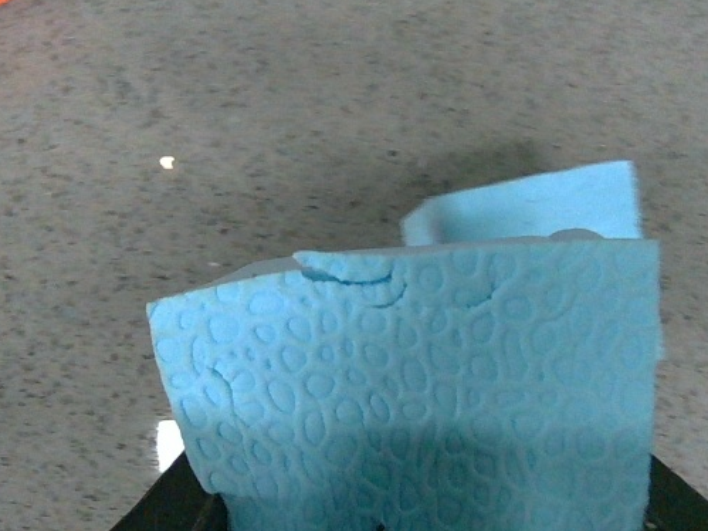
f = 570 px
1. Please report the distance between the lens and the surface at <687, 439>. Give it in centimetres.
Relative to the camera, the surface at <687, 439> sits at a depth of 22cm.
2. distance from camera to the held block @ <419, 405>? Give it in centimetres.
Looking through the camera, the held block @ <419, 405> is about 7cm away.
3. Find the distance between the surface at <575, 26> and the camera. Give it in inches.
The estimated depth of the surface at <575, 26> from the camera is 9in.
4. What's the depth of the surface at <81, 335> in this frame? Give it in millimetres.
From the viewpoint of this photo, the surface at <81, 335> is 205mm away.
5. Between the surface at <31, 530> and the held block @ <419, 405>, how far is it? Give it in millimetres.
The straight-line distance between the held block @ <419, 405> and the surface at <31, 530> is 199mm.
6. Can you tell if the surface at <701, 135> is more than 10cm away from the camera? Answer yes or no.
yes
